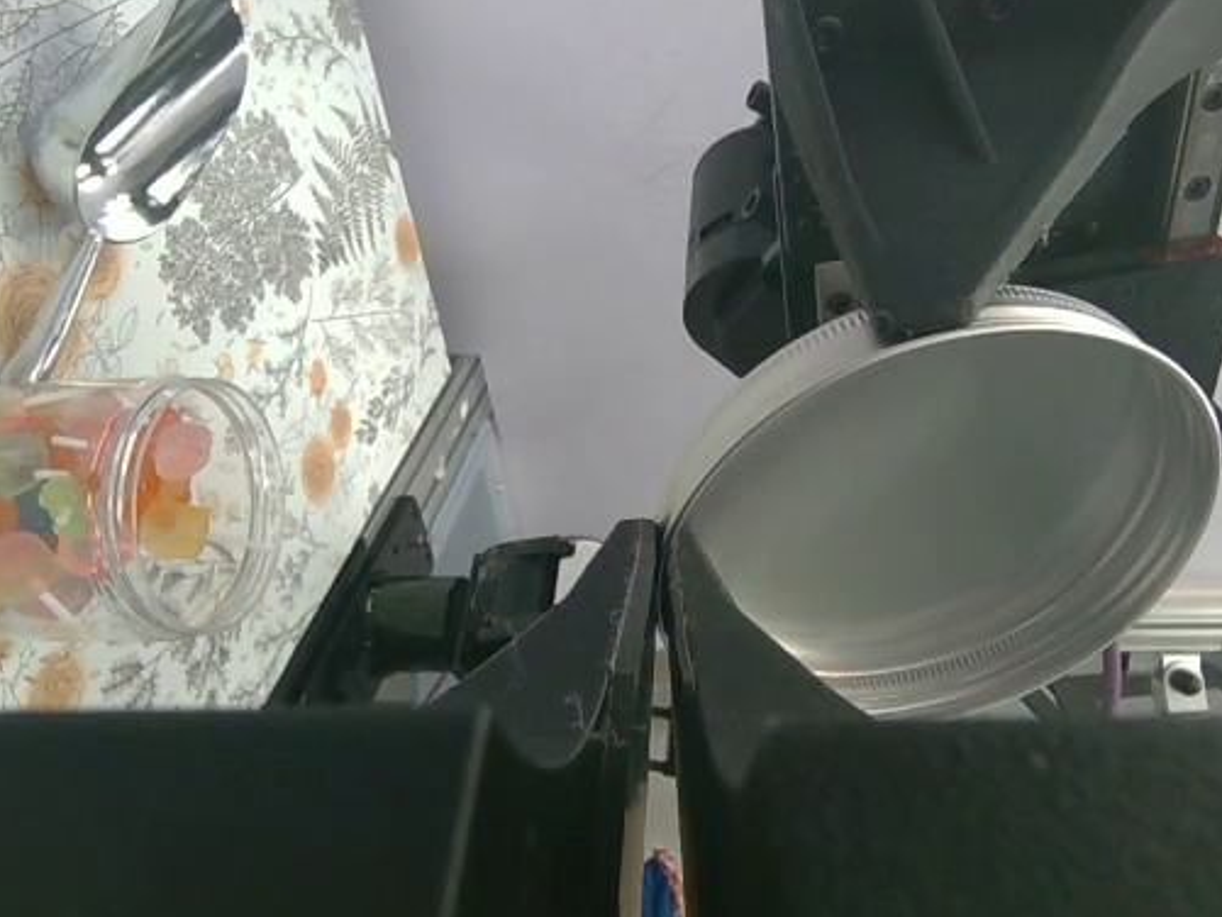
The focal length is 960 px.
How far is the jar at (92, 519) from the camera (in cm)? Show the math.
Actual span ≈ 8.1 cm
Edges: (92, 386), (92, 637)
Apparent span = 637 - 386 = 251 px
Depth = focal length * actual span / apparent span = 960 * 8.1 / 251 = 31.0 cm
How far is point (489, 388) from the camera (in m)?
0.863
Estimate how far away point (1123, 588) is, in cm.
16.0
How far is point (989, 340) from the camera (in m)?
0.134
